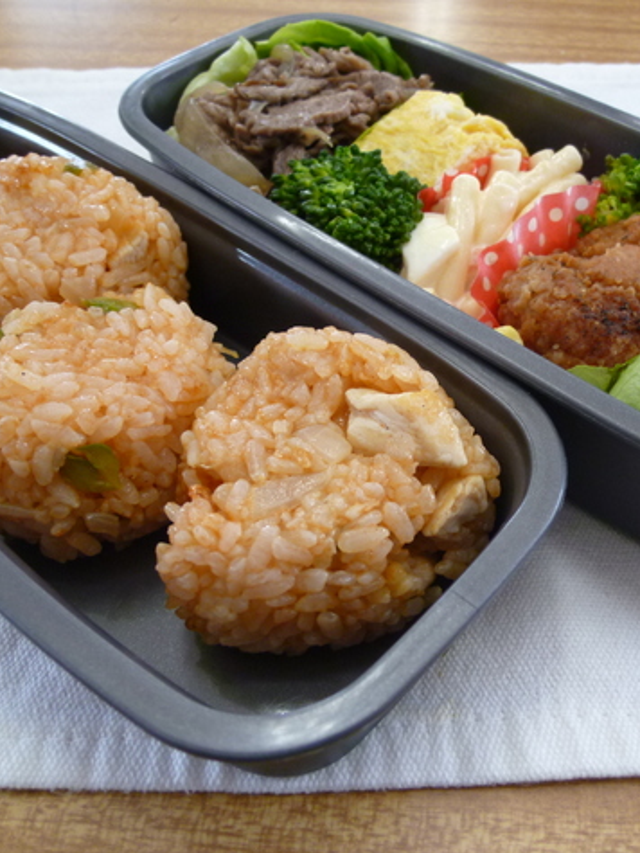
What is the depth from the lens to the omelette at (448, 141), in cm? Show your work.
Opposite edges: (355, 142), (526, 154)
Real size across the view ≈ 4.8 cm
Size in the image = sqrt((526 - 355)^2 + (154 - 142)^2) = 171 px
Focal length ≈ 800 px
Depth = focal length * real size / size in the image = 800 * 4.8 / 171 = 22.5 cm
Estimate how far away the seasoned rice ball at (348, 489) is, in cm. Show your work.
Opposite edges: (167, 507), (496, 507)
Real size across the view ≈ 5.9 cm
Size in the image = 496 - 167 = 329 px
Depth = focal length * real size / size in the image = 800 * 5.9 / 329 = 14.3 cm
